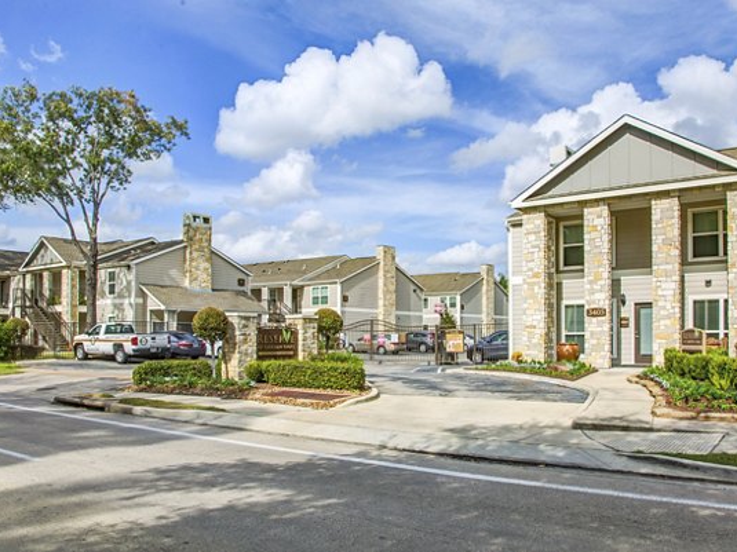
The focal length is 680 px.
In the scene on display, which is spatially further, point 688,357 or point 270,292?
point 270,292

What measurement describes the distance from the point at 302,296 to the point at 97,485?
1708 inches

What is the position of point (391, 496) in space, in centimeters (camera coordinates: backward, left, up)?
(-712, -24, -230)

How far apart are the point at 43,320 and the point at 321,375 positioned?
110 feet

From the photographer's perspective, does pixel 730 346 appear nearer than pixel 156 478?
No

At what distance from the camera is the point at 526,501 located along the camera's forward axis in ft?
22.7

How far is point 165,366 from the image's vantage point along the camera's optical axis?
729 inches

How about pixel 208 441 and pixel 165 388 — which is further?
pixel 165 388

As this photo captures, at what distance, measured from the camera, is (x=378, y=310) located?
1991 inches

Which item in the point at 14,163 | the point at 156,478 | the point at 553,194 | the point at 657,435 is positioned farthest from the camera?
the point at 14,163

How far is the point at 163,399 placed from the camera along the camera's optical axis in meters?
15.7

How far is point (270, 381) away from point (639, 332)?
510 inches

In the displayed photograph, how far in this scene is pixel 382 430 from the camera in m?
11.5

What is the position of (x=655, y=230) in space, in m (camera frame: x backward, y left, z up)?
(-21.91, -9.19, 1.46)

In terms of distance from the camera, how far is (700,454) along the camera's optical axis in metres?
8.91

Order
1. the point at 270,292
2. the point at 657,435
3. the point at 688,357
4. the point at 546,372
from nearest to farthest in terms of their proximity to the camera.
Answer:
the point at 657,435, the point at 688,357, the point at 546,372, the point at 270,292

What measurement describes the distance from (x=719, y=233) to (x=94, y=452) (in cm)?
1986

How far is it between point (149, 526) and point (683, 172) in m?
20.3

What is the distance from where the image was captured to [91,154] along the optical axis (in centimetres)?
3540

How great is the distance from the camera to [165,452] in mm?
9706

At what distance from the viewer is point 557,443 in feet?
33.3

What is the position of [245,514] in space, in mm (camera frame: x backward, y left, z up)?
(-6371, 1149, -2233)

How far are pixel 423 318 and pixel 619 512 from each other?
51058mm
